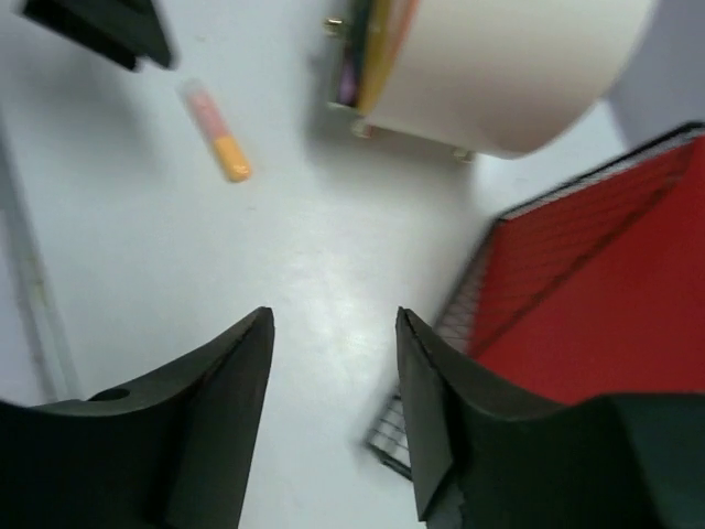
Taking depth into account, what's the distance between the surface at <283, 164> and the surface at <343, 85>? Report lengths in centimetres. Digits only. 11.4
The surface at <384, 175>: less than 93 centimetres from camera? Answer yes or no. Yes.
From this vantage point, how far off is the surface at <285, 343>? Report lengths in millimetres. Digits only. 442
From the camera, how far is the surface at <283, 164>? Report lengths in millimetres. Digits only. 469
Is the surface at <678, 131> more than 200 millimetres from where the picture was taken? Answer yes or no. Yes.
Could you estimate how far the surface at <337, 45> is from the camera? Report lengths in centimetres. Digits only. 50.4
